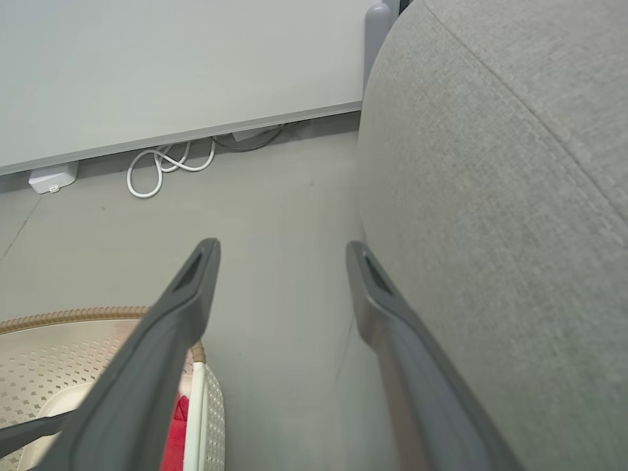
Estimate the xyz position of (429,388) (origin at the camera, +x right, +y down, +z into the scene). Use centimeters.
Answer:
(2.2, 2.9, 6.3)

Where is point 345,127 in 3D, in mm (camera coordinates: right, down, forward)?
(67, -239, 708)

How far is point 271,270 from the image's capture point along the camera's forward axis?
495mm

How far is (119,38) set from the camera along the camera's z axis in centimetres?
46.4

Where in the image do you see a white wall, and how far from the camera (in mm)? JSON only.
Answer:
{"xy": [98, 65], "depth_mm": 488}

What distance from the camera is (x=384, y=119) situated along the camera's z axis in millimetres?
257

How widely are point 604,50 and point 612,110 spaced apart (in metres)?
0.039

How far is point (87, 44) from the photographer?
1.515 feet

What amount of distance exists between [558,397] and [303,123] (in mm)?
702

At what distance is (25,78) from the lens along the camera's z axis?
1.576ft

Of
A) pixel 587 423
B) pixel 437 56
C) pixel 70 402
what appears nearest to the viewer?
pixel 587 423

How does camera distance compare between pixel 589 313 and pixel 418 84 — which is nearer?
pixel 589 313

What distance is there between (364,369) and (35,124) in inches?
28.02

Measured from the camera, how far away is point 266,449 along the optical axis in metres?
0.350

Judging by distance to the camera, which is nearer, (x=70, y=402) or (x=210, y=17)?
(x=70, y=402)

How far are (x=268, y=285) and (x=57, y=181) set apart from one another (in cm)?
56.2

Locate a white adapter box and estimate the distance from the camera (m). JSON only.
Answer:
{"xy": [52, 178], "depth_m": 0.642}

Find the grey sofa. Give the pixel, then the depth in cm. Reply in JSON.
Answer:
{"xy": [555, 197], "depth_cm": 11.9}

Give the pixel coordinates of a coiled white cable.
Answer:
(164, 167)

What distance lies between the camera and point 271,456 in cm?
34.6

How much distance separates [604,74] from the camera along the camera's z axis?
0.423 feet
